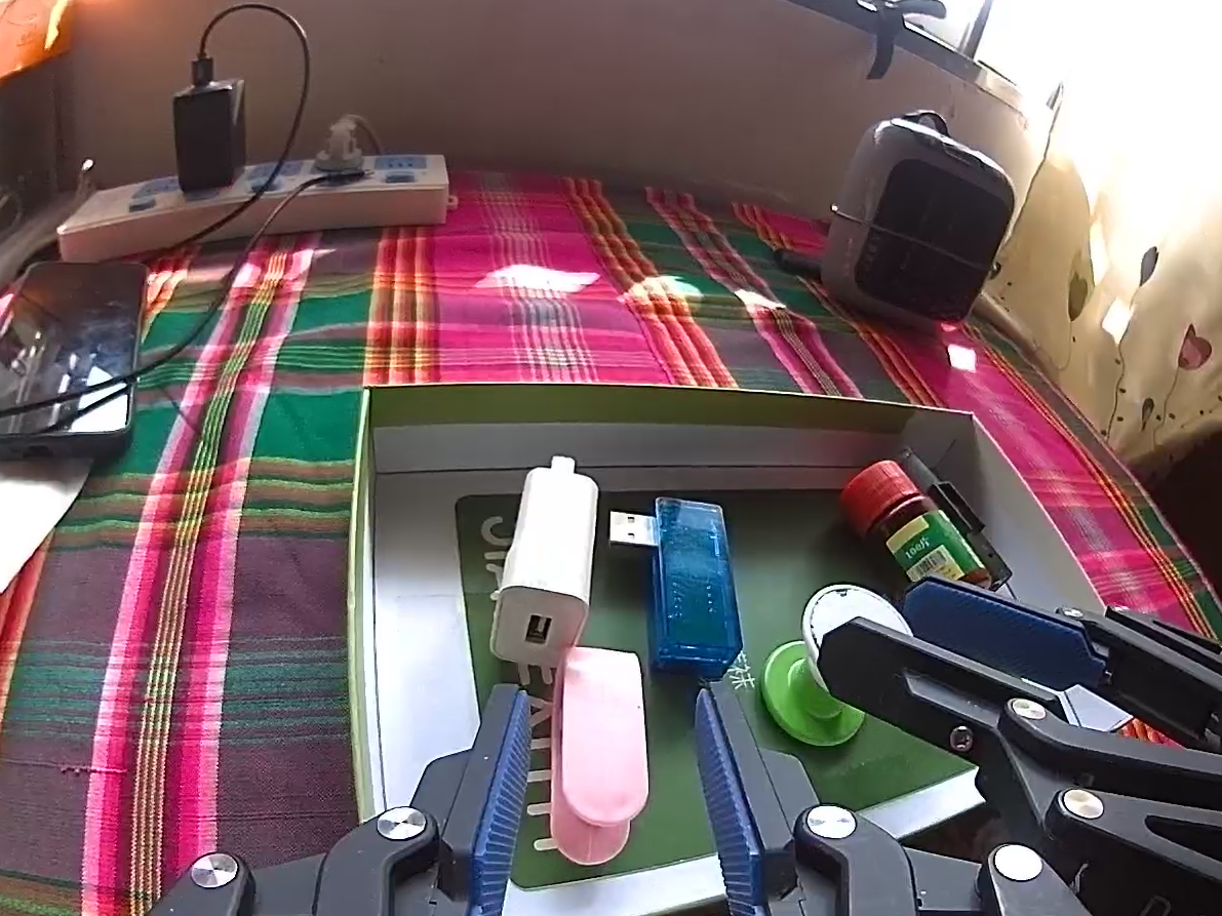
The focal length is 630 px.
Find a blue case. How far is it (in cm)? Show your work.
Location: (692, 608)
Opposite edges: (653, 588), (734, 588)
Apparent size = 734 - 653 = 81 px
Physical size ≈ 2.3 cm
Depth = focal length × physical size / apparent size = 630 × 2.3 / 81 = 17.9 cm
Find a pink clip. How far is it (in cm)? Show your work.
Location: (600, 756)
Opposite edges: (554, 754), (647, 758)
Apparent size = √((647 - 554)² + (758 - 754)²) = 93 px
Physical size ≈ 1.9 cm
Depth = focal length × physical size / apparent size = 630 × 1.9 / 93 = 12.9 cm
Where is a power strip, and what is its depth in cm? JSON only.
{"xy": [401, 187], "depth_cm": 31.2}
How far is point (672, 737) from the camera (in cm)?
15.8
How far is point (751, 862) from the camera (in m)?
0.07
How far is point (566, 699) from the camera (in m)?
0.13
